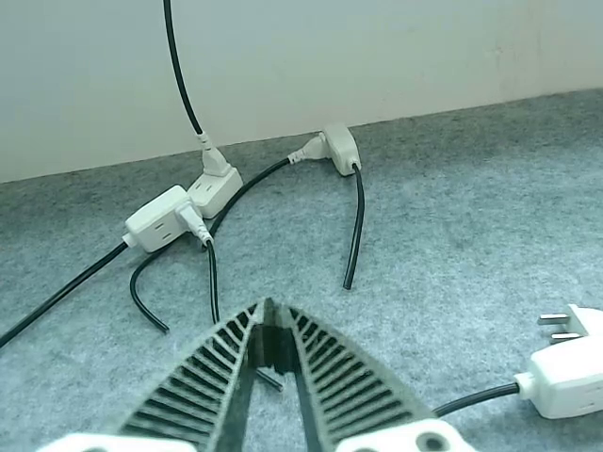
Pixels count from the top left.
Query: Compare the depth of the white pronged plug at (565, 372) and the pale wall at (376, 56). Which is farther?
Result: the pale wall
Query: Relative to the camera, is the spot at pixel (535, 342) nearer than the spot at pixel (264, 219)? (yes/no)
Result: yes
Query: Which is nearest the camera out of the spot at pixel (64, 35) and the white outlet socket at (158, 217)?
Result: the white outlet socket at (158, 217)
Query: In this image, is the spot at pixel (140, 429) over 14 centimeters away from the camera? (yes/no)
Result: no
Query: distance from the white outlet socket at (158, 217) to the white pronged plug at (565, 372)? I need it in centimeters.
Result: 26.0 centimeters
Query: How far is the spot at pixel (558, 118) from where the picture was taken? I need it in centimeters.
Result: 39.4 centimeters
